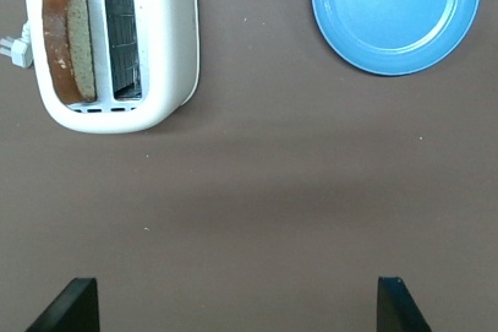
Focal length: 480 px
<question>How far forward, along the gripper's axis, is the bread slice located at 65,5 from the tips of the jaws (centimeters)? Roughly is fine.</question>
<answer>22</answer>
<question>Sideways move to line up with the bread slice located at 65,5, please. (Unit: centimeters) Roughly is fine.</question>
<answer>15 to the left</answer>
